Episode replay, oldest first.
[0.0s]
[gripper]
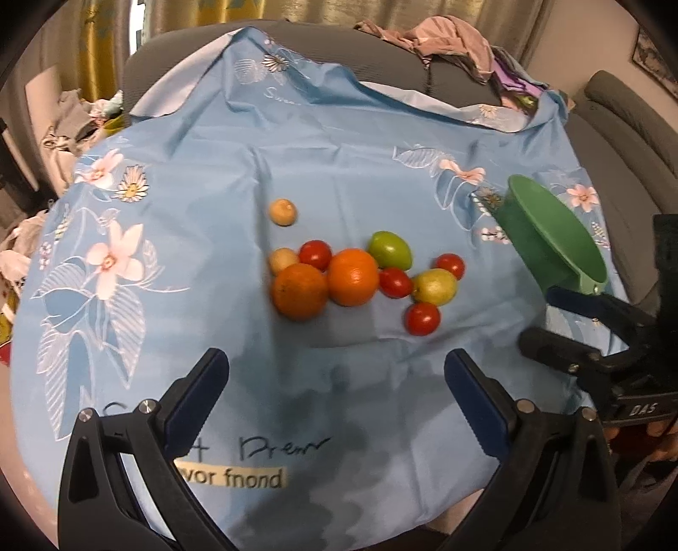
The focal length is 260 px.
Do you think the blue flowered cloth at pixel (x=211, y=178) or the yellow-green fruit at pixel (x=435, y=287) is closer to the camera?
The yellow-green fruit

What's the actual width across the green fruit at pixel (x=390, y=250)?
4.2 centimeters

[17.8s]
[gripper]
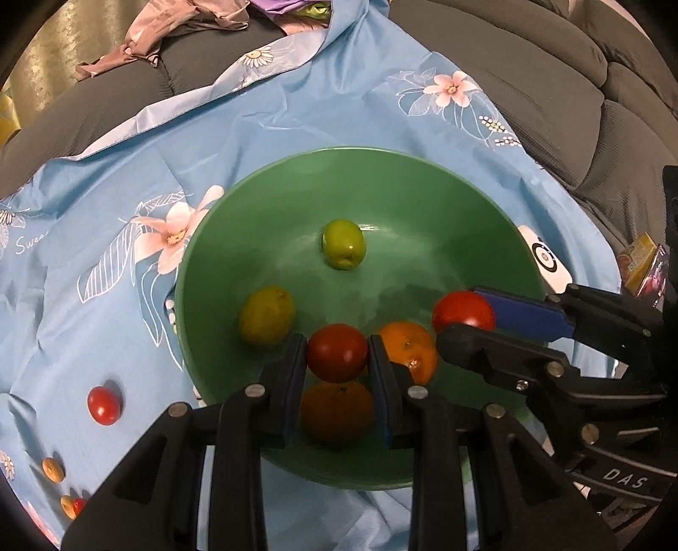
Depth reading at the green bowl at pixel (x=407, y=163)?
17.7 centimeters

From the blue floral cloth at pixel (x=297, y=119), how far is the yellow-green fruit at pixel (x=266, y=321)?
34.0 centimeters

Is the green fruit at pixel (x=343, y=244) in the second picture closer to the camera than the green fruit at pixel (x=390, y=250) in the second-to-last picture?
Yes

